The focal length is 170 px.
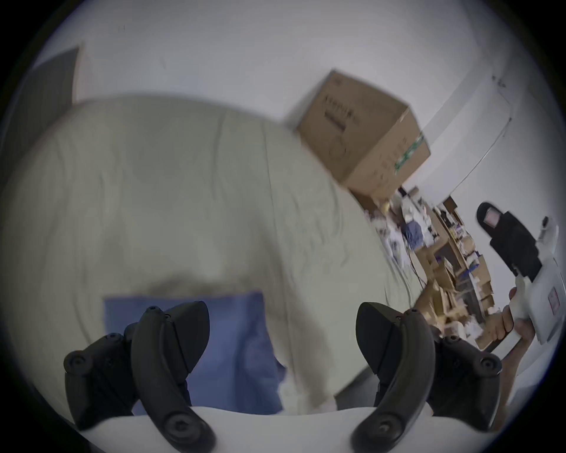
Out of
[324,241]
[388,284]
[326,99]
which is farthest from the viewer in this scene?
[326,99]

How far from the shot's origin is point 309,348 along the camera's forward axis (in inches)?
9.63

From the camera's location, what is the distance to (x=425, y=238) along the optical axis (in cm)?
103.7

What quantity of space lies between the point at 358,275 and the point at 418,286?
0.489 meters

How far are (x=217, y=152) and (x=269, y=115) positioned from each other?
701mm

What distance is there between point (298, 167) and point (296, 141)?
316 mm

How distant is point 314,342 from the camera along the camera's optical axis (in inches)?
10.05

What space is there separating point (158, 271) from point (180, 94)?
0.941 meters

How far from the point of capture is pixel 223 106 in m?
0.709

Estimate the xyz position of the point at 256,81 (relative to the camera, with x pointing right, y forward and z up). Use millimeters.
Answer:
(-153, 700, 821)

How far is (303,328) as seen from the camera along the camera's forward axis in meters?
0.264

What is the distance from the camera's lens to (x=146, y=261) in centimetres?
20.0

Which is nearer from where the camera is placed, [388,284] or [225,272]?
[225,272]

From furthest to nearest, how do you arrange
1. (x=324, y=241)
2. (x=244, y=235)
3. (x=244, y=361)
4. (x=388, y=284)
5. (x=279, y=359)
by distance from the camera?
(x=388, y=284) > (x=324, y=241) > (x=244, y=235) > (x=279, y=359) > (x=244, y=361)

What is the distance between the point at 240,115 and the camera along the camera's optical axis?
726 millimetres

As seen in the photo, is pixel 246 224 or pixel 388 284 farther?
pixel 388 284

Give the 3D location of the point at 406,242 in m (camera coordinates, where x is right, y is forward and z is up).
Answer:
(0.733, 0.819, -0.092)

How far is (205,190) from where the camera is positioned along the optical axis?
0.339 metres

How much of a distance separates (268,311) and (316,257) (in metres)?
0.180

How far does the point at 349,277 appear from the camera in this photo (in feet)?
1.319

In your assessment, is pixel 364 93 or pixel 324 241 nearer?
pixel 324 241

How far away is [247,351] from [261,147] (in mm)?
616

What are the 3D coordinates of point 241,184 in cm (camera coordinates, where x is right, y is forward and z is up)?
(-10.6, 40.6, 10.7)
